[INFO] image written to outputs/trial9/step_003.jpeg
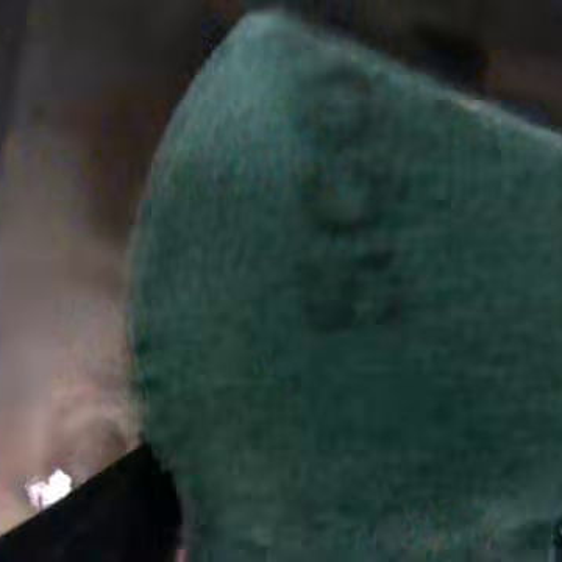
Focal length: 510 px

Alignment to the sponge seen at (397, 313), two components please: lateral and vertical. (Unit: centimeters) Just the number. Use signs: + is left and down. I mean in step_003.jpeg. (-0.7, -3.4)
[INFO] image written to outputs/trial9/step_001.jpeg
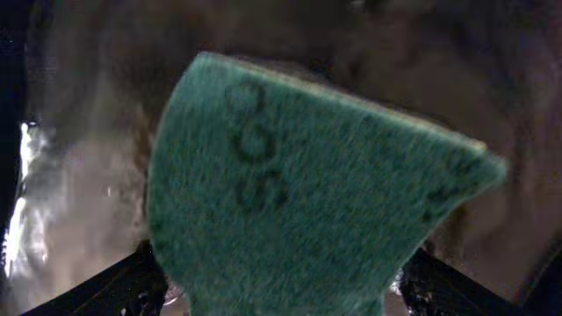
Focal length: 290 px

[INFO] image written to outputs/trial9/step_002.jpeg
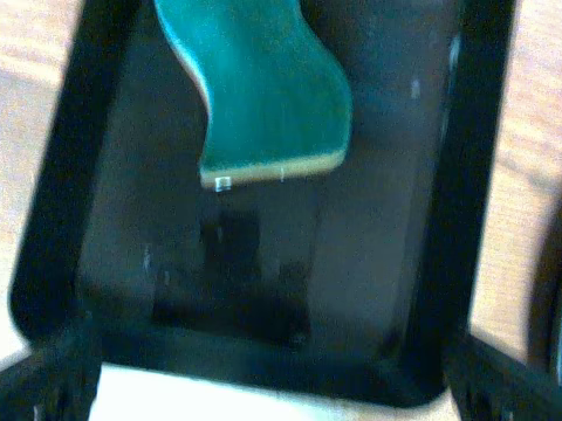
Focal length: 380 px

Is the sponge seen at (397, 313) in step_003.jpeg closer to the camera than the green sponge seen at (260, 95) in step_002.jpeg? Yes.
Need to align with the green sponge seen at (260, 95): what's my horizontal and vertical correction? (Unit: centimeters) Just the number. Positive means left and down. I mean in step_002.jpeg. (0.5, -4.4)
